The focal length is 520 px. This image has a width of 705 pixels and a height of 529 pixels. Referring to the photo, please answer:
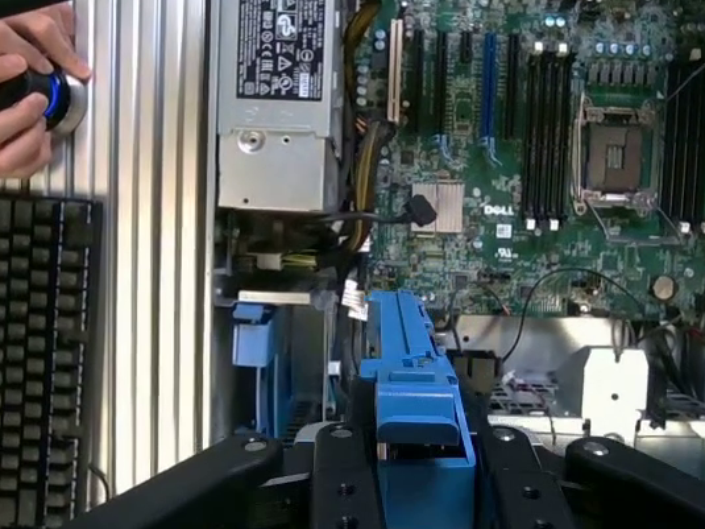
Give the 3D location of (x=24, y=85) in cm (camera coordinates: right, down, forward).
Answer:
(-26.8, -14.7, 42.6)

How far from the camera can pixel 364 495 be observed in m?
0.08

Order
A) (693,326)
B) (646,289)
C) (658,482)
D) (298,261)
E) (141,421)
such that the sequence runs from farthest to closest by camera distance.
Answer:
(141,421), (646,289), (693,326), (298,261), (658,482)

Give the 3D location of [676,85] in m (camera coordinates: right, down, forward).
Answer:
(0.286, -0.158, 0.440)

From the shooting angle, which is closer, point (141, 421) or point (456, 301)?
point (456, 301)

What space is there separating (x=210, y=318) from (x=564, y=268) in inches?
12.32

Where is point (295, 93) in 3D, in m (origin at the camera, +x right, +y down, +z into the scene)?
(-0.033, -0.101, 0.305)

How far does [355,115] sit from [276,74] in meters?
0.15

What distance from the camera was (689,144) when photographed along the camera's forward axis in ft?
1.46

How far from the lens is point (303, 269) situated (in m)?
0.40

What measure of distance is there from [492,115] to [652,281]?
21.0 centimetres

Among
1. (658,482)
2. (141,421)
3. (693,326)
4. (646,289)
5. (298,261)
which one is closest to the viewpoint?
(658,482)

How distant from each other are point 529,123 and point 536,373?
0.23m

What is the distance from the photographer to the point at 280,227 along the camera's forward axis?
17.86 inches

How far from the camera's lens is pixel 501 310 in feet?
1.50

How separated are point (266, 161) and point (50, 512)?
394 mm

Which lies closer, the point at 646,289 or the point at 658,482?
the point at 658,482

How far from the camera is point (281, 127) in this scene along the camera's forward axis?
307 mm

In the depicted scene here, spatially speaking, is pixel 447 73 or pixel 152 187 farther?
pixel 152 187

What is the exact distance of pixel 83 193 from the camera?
487 millimetres

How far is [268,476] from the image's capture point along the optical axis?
9.9cm

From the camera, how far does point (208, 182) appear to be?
12.15 inches

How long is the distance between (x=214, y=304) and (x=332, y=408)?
12.6 cm
